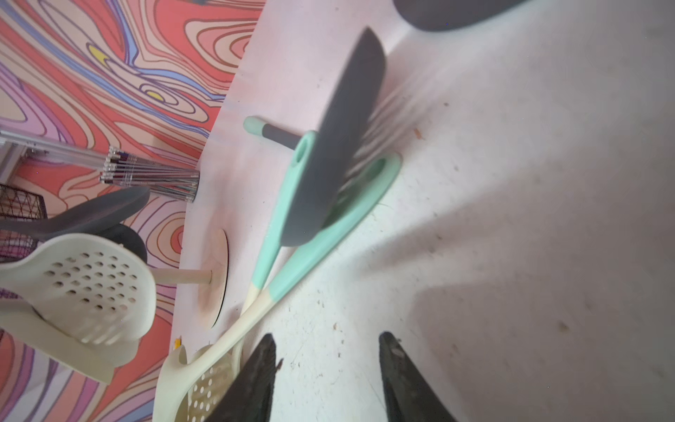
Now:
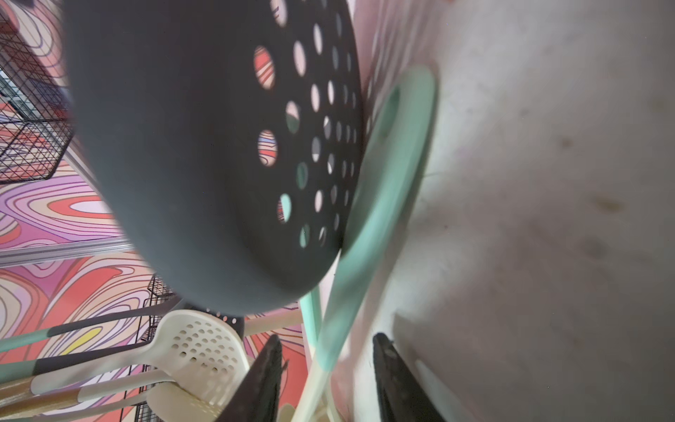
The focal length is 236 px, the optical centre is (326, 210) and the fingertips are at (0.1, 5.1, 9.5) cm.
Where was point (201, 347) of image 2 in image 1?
[89, 281]
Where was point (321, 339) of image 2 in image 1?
[268, 285]
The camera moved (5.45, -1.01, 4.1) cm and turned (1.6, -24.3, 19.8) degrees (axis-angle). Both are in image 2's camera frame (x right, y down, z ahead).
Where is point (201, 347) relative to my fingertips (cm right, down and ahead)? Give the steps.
In image 1: (89, 281)
Lens distortion: small
Corrected for the turn = (89, 281) rotated by (-1.6, 24.3, -19.8) degrees = (261, 316)
Parallax in x = 261 - 201 = 60 px
Pixels from centre = 261 - 326 = -65 px
Depth = (focal length * move right - pixels from centre * move ahead) / parallax = (236 * 5.45 - (-65) * 4.1) / 60 = (1286.2 - (-266.5)) / 60 = 1552.7 / 60 = 25.9 cm
Right of the camera ≈ -13.6 cm
Down from the camera ≈ 14.0 cm
Offset = (right, down, depth) - fingertips = (-13.6, 14.0, 25.9) - (0.1, 5.1, 9.5) = (-13.7, 8.9, 16.4) cm
If I closed now, would that point be between the fingertips? no
